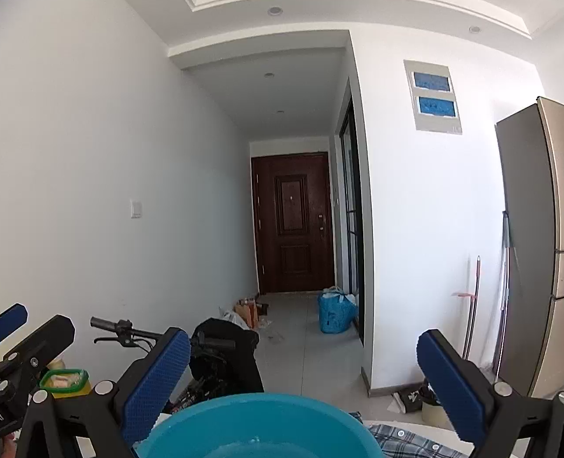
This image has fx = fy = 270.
1. From the camera, how far is the point at (354,426)?
[A] 1.4 feet
[B] 0.6 feet
[C] 1.0 feet
[D] 0.4 feet
[C]
2. Estimate depth: the point at (516,189).
[A] 6.2 feet
[B] 3.7 feet
[C] 2.2 feet
[B]
3. Roughly how far is the point at (271,365) from the point at (405,341) in the actual scene?
[A] 2.2 feet
[B] 11.5 feet
[C] 3.8 feet
[D] 6.6 feet
[C]
